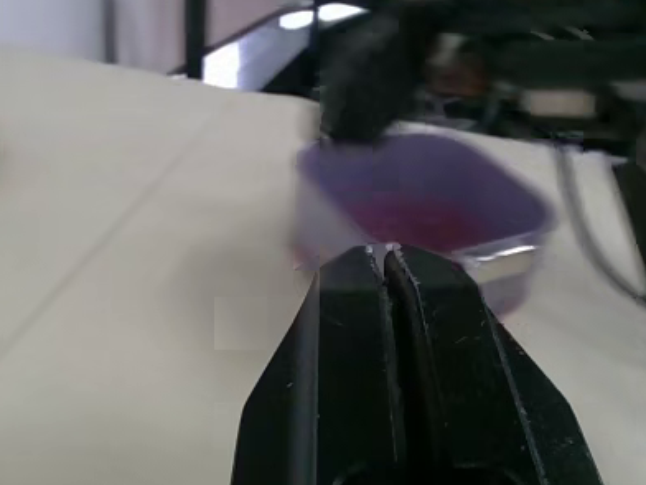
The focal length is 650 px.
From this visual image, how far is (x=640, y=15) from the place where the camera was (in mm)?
160

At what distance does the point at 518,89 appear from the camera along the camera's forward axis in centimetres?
17.7

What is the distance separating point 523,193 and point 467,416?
405mm

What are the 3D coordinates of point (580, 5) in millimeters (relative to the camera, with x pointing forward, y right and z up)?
(164, 67, 61)

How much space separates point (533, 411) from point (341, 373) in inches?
0.75

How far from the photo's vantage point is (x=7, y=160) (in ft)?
1.703

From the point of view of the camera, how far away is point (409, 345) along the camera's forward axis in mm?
70

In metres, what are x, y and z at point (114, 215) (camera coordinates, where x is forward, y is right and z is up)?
(0.478, -0.154, 0.020)

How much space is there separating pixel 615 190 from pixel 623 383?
23.7 centimetres

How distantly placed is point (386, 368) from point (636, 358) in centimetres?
41.4

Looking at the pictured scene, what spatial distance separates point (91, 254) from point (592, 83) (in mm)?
355

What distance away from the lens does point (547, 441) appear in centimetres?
6.1

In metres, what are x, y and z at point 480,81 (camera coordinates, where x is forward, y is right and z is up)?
(0.181, 0.044, 0.045)

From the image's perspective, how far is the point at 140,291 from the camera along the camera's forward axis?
415mm

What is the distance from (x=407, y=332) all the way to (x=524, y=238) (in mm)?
339

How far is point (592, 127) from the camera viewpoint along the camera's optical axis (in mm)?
180

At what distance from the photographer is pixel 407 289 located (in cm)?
7.6

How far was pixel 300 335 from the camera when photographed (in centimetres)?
7.2
